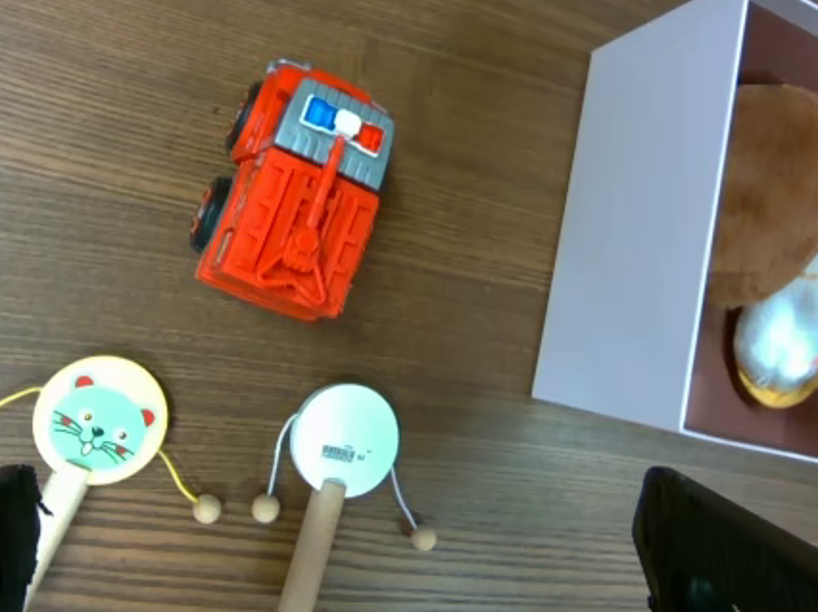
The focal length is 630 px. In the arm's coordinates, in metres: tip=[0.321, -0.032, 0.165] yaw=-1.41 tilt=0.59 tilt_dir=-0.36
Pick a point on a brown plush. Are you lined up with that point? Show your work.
Brown plush: at (790, 142)
Going straight down, the gripper lands at: (203, 374)
Error right in the picture ≈ 0.242 m
Error up in the picture ≈ 0.103 m
Picture right, in the arm's axes = (cos(yaw), sin(yaw)) = (cos(-1.41), sin(-1.41)) = (0.160, -0.987)
Picture up, in the arm's axes = (-sin(yaw), cos(yaw)) = (0.987, 0.160)
Move = error right · picture right + error up · picture up = 0.242 · (0.160, -0.987) + 0.103 · (0.987, 0.160) = (0.140, -0.222) m
Goal = tip + move = (0.321, -0.032) + (0.140, -0.222) = (0.461, -0.254) m
Length of the move = √(0.140² + (-0.222)²) = 0.262 m
Lined up (within 0.02 m)? 0.262 ≥ 0.02, so no
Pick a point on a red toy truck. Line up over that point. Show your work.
Red toy truck: at (283, 227)
Going straight down, the gripper lands at: (203, 374)
Error right in the picture ≈ 0.018 m
Error up in the picture ≈ 0.056 m
Picture right, in the arm's axes = (cos(yaw), sin(yaw)) = (cos(-1.41), sin(-1.41)) = (0.160, -0.987)
Picture up, in the arm's axes = (-sin(yaw), cos(yaw)) = (0.987, 0.160)
Move = error right · picture right + error up · picture up = 0.018 · (0.160, -0.987) + 0.056 · (0.987, 0.160) = (0.058, -0.009) m
Goal = tip + move = (0.321, -0.032) + (0.058, -0.009) = (0.379, -0.041) m
Length of the move = √(0.058² + (-0.009)²) = 0.059 m
Lined up already (within 0.02 m)? 0.059 ≥ 0.02, so no
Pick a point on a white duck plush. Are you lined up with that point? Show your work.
White duck plush: at (793, 325)
Going straight down, the gripper lands at: (203, 374)
Error right in the picture ≈ 0.299 m
Error up in the picture ≈ 0.021 m
Picture right, in the arm's axes = (cos(yaw), sin(yaw)) = (cos(-1.41), sin(-1.41)) = (0.160, -0.987)
Picture up, in the arm's axes = (-sin(yaw), cos(yaw)) = (0.987, 0.160)
Move = error right · picture right + error up · picture up = 0.299 · (0.160, -0.987) + 0.021 · (0.987, 0.160) = (0.069, -0.292) m
Goal = tip + move = (0.321, -0.032) + (0.069, -0.292) = (0.390, -0.324) m
Length of the move = √(0.069² + (-0.292)²) = 0.300 m
Lined up (within 0.02 m)? 0.300 ≥ 0.02, so no
